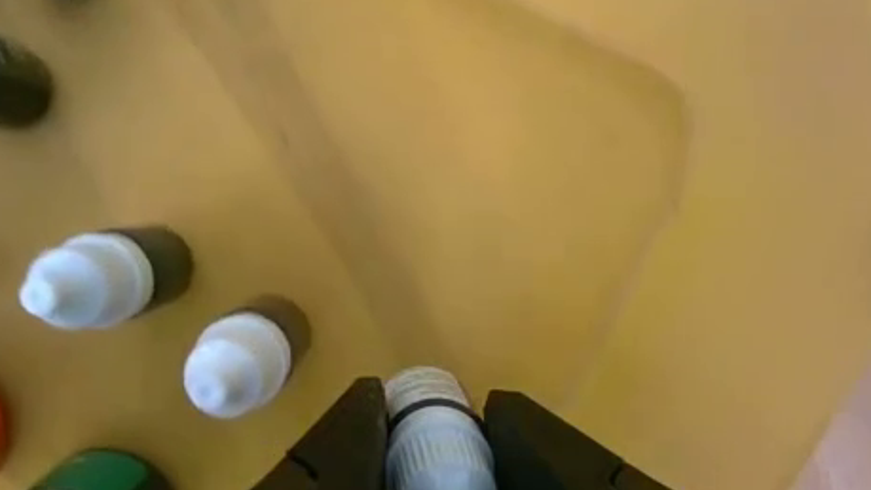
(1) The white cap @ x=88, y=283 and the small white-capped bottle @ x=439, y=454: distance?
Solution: 6.5 centimeters
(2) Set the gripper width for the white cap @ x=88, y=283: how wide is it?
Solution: 2.4 centimeters
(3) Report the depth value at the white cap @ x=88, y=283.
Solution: 10.4 centimeters
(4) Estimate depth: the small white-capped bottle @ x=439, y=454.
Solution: 8.8 centimeters
